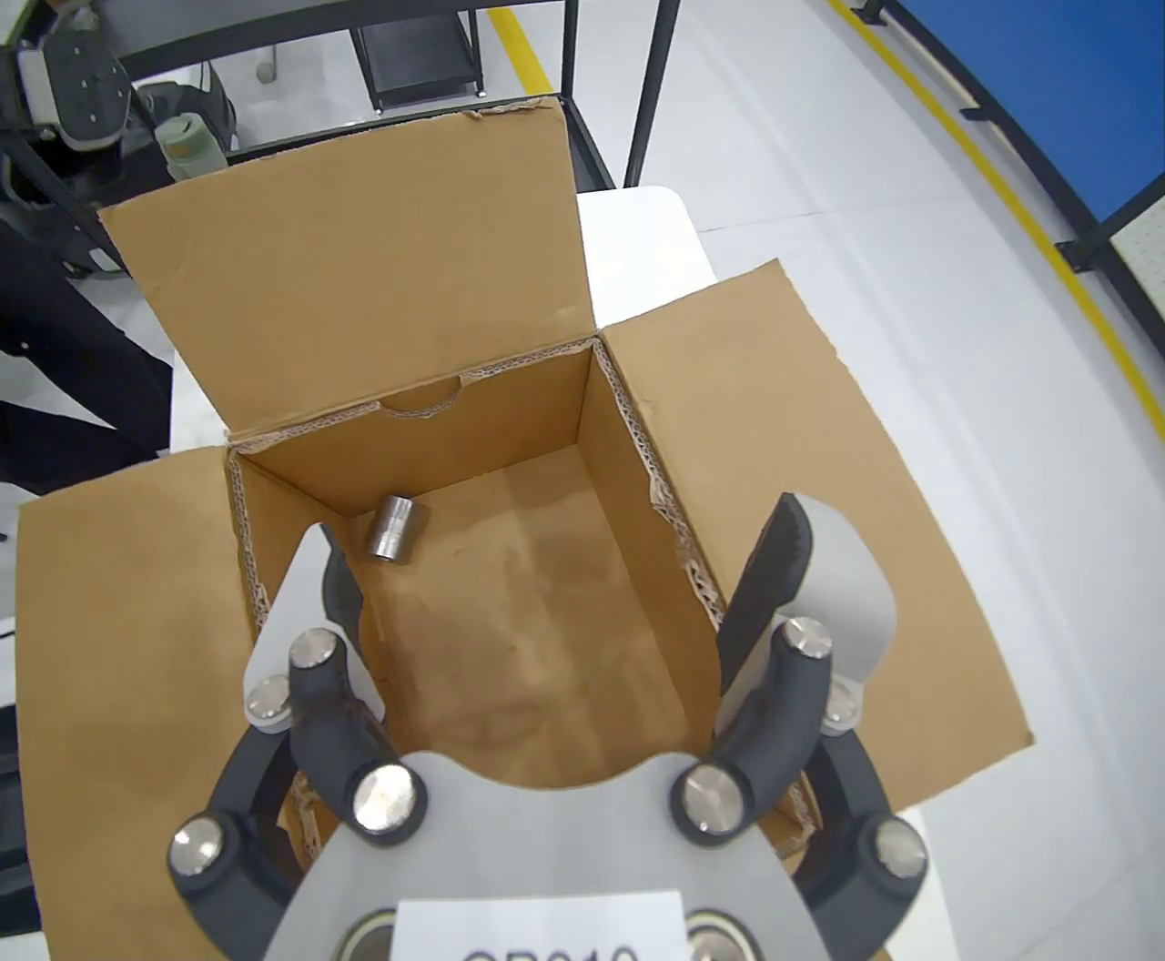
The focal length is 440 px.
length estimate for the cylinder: 2.1 inches
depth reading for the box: 8.5 inches
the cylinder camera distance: 14.0 inches
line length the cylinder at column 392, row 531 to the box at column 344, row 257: 8.3 inches
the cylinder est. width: 1.4 inches
